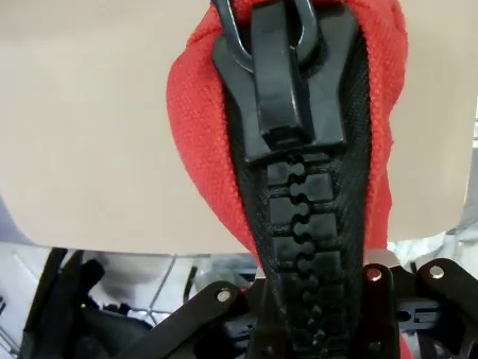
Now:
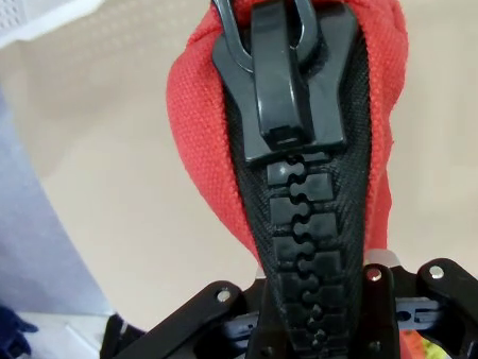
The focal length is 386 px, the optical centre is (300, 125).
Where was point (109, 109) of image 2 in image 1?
[10, 9]
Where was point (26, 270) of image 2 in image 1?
out of view
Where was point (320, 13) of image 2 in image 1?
on the gripper
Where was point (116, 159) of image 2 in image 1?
[12, 59]
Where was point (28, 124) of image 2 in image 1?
out of view
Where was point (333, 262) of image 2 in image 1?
on the gripper
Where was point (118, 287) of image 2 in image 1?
[12, 193]
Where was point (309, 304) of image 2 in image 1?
on the gripper
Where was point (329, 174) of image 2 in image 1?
on the gripper
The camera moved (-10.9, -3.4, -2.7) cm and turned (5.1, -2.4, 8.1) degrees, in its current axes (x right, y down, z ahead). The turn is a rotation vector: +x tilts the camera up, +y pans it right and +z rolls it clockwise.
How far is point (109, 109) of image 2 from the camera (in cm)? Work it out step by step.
Same point in image 1: (10, 9)
Lens distortion: too large to triangulate
Depth by eye ≈ 35.6 cm
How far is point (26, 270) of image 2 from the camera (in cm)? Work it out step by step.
Same point in image 1: out of view, so can't triangulate
Depth by eye ≈ 165.0 cm
